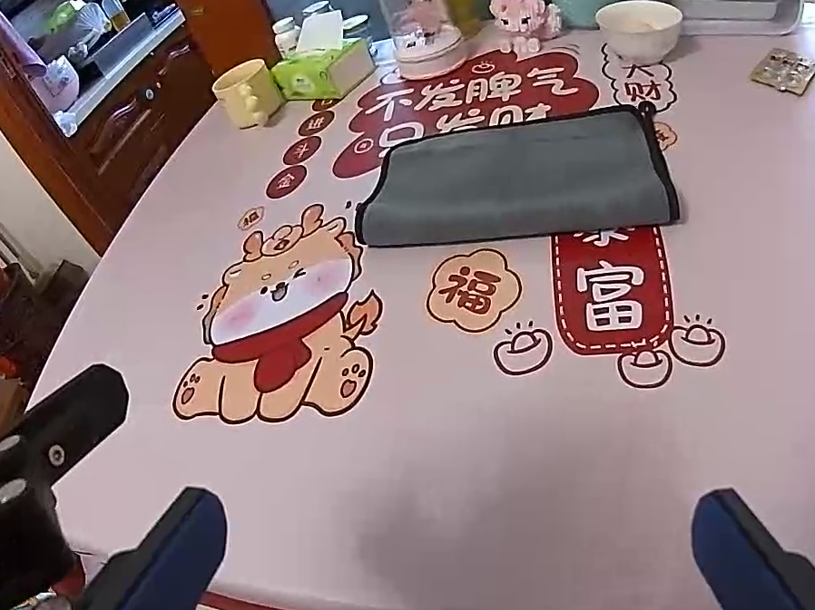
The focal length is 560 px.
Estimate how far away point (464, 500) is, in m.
0.362
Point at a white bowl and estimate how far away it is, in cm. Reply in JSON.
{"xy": [640, 31], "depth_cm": 58.4}
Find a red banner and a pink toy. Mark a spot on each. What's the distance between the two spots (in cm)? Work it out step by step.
Red banner: pixel (610, 276), depth ≈ 44.4 cm
Pink toy: pixel (529, 19), depth ≈ 69.4 cm
Gap in the image plane ≈ 39.8 cm
Depth gap = 69.4 - 44.4 = 25.0 cm
Distance = sqrt(gap in the image plane^2 + depth gap^2) = sqrt(39.8^2 + 25.0^2) = 47.0 cm
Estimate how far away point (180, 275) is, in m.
0.607
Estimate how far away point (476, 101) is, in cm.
66.8
